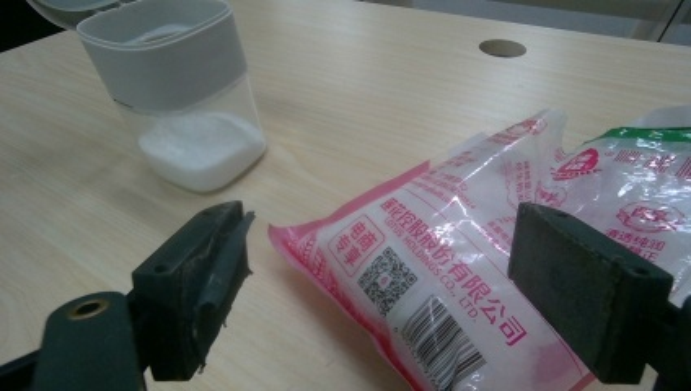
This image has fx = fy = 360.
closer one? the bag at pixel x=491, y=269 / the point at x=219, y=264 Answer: point at x=219, y=264
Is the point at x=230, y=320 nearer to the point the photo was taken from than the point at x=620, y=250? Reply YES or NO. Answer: NO
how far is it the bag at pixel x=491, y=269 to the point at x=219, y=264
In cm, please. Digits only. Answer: 9.4
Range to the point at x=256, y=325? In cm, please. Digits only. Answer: 17.8
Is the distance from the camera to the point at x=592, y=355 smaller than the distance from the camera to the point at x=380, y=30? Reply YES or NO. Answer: YES
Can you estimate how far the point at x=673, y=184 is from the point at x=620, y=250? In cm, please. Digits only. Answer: 12.2
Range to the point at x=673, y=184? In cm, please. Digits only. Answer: 15.1
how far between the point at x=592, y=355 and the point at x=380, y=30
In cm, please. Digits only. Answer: 44.8
